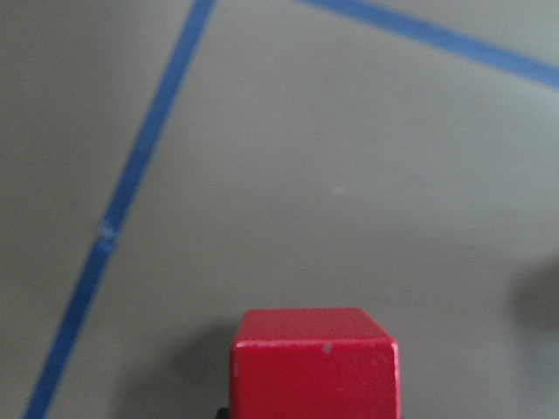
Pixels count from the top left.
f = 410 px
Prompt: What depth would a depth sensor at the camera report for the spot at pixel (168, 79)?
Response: 185mm

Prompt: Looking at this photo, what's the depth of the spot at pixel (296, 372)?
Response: 114mm

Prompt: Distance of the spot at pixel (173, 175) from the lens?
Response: 181mm

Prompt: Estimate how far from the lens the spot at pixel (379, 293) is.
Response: 176mm

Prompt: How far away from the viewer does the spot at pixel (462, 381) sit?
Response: 172mm

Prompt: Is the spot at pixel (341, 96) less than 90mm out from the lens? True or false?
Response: false

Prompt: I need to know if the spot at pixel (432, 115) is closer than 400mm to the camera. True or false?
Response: true

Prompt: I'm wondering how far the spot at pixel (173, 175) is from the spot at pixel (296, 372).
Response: 105mm

